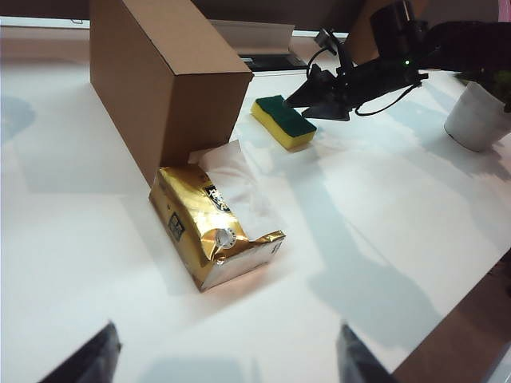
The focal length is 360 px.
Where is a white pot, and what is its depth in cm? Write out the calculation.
Position in the image: (477, 123)
Opposite edges: (461, 144), (496, 98)
Size in the image = √((496 − 461)² + (144 − 98)²) = 58 px
Physical size ≈ 13.0 cm
Distance = focal length × physical size ÷ size in the image = 360 × 13.0 ÷ 58 = 80.7 cm
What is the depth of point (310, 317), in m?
0.415
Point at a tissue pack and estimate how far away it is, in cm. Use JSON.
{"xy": [217, 253], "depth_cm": 36.0}
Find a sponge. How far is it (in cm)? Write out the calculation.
Position in the image: (283, 121)
Opposite edges: (260, 98), (305, 143)
Size in the image = √((305 − 260)² + (143 − 98)²) = 64 px
Physical size ≈ 11.1 cm
Distance = focal length × physical size ÷ size in the image = 360 × 11.1 ÷ 64 = 62.4 cm
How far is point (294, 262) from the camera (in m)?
0.460
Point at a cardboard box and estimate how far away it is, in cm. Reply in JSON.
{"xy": [169, 81], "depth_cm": 34.2}
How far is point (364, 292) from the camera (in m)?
0.469
